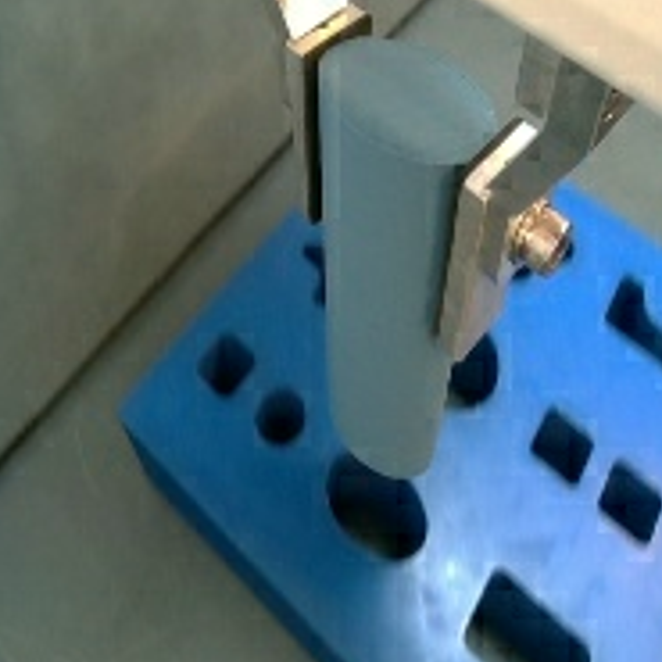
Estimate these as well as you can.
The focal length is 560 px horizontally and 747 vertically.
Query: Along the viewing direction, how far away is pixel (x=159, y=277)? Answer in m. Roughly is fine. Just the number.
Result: 0.34
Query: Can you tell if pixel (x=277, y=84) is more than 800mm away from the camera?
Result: no
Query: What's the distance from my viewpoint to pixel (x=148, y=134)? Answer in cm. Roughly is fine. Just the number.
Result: 34
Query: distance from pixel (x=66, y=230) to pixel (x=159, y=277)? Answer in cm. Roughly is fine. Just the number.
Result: 5
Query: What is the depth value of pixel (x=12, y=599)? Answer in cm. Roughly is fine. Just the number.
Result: 26
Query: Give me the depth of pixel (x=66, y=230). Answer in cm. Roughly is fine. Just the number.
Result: 31
